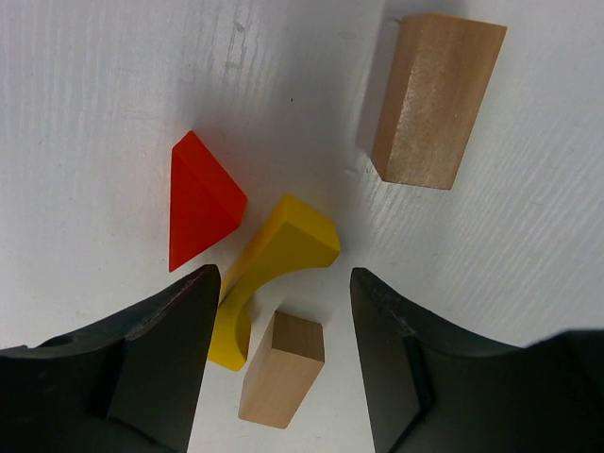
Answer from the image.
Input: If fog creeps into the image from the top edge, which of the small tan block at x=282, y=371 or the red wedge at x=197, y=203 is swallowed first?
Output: The red wedge.
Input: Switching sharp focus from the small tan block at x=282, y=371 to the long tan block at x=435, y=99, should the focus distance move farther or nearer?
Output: Nearer.
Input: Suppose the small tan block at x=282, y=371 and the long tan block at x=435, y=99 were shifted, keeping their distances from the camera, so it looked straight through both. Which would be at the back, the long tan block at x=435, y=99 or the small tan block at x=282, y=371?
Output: The small tan block.
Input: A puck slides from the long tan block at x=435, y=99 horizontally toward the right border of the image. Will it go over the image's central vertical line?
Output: No.
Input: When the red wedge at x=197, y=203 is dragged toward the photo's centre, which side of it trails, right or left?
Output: Left.
